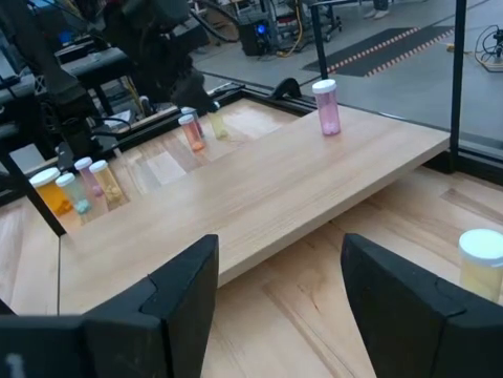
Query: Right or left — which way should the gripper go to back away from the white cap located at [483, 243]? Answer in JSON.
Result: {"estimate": "left"}
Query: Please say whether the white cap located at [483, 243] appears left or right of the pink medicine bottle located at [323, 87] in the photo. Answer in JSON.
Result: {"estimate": "right"}
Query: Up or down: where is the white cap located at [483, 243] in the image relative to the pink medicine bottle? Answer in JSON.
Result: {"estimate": "down"}
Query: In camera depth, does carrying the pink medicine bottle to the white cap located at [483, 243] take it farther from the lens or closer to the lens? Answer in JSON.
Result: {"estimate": "closer"}
